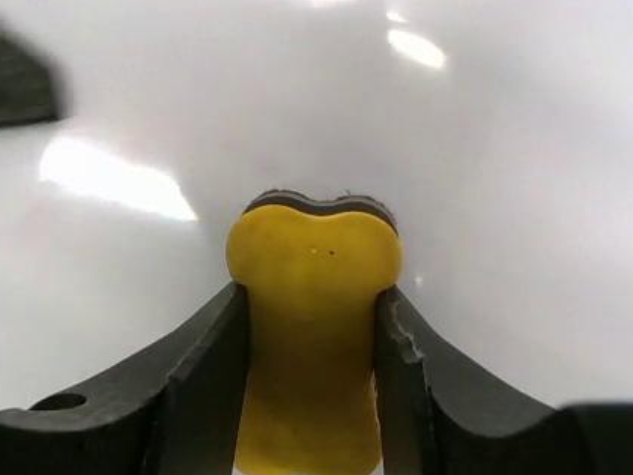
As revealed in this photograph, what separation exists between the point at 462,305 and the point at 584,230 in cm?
4.4

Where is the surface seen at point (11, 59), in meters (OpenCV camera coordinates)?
(-0.069, -0.040, 0.134)

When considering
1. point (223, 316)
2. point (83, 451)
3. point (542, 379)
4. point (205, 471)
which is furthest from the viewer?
point (542, 379)

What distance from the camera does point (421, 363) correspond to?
0.094 m

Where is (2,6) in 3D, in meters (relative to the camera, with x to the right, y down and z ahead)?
(-0.071, -0.052, 0.134)

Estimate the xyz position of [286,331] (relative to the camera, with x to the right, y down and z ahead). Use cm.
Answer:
(-0.7, 2.2, 13.6)

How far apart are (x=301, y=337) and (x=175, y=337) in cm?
3.7

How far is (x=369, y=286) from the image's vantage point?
133 millimetres

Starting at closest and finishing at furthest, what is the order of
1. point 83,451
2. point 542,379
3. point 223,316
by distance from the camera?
point 83,451
point 223,316
point 542,379

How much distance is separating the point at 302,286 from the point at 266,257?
0.034ft

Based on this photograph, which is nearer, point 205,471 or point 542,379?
point 205,471

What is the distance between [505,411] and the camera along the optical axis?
2.91 inches

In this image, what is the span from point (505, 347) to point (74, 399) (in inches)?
5.51

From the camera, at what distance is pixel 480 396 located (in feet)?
0.262

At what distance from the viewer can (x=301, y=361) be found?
0.138 meters

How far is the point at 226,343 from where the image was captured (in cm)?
11.4

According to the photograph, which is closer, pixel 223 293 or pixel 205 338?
pixel 205 338

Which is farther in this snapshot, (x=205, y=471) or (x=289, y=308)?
(x=289, y=308)

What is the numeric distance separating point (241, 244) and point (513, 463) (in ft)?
0.315

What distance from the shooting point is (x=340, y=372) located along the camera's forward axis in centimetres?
13.9

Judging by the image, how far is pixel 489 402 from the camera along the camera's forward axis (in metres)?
0.078

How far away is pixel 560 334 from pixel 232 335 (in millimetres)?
115

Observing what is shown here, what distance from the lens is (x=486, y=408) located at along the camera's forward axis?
0.245ft
